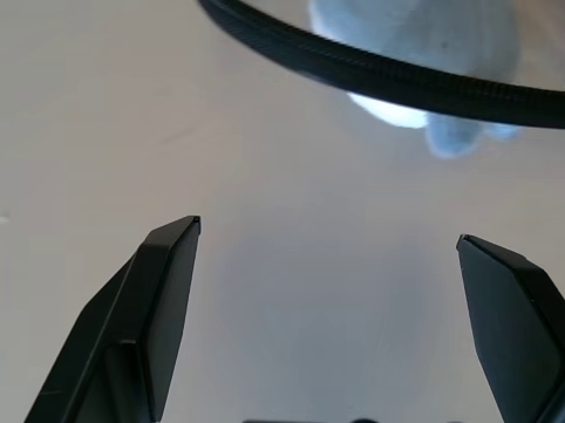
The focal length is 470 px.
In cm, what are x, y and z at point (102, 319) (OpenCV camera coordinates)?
(-3.2, 1.9, 8.3)

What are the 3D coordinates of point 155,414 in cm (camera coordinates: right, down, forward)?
(-2.5, 3.9, 8.9)

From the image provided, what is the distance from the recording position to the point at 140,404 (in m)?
0.086

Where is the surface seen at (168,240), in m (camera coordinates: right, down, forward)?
(-0.026, 0.007, 0.105)

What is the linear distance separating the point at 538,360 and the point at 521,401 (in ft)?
0.037

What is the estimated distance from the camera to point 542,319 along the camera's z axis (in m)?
0.086

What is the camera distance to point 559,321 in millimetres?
85

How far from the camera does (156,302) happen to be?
87 millimetres

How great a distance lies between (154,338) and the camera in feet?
0.279

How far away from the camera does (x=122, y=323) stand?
0.267 feet

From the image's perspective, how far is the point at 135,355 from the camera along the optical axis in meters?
0.079

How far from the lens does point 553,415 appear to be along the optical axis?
0.267ft

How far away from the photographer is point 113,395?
8.0 centimetres
